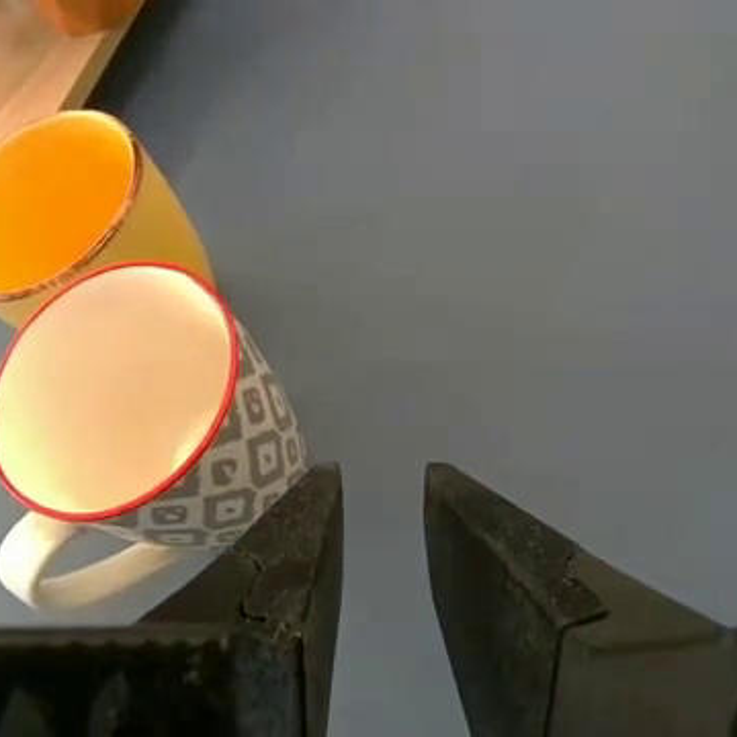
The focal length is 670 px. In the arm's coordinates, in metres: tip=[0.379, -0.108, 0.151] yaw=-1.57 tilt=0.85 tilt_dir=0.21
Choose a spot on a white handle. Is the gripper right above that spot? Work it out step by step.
White handle: at (37, 535)
Going straight down, the gripper lands at: (450, 618)
Gap right in the picture ≈ -0.113 m
Gap up in the picture ≈ 0.014 m
Picture right, in the arm's axes = (cos(yaw), sin(yaw)) = (cos(-1.57), sin(-1.57)) = (0.001, -1.000)
Picture up, in the arm's axes = (-sin(yaw), cos(yaw)) = (1.000, 0.001)
Move = gap right · picture right + gap up · picture up = -0.113 · (0.001, -1.000) + 0.014 · (1.000, 0.001) = (0.014, 0.113) m
Goal = tip + move = (0.379, -0.108) + (0.014, 0.113) = (0.393, 0.005) m
Distance to move = √(0.014² + 0.113²) = 0.114 m
Lined up (within 0.02 m)? 0.114 ≥ 0.02, so no
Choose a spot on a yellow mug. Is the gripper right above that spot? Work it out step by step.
Yellow mug: at (64, 205)
Going straight down, the gripper lands at: (450, 618)
Gap right in the picture ≈ -0.148 m
Gap up in the picture ≈ 0.166 m
Picture right, in the arm's axes = (cos(yaw), sin(yaw)) = (cos(-1.57), sin(-1.57)) = (0.001, -1.000)
Picture up, in the arm's axes = (-sin(yaw), cos(yaw)) = (1.000, 0.001)
Move = gap right · picture right + gap up · picture up = -0.148 · (0.001, -1.000) + 0.166 · (1.000, 0.001) = (0.166, 0.148) m
Goal = tip + move = (0.379, -0.108) + (0.166, 0.148) = (0.545, 0.040) m
Distance to move = √(0.166² + 0.148²) = 0.222 m
Lined up (within 0.02 m)? 0.222 ≥ 0.02, so no
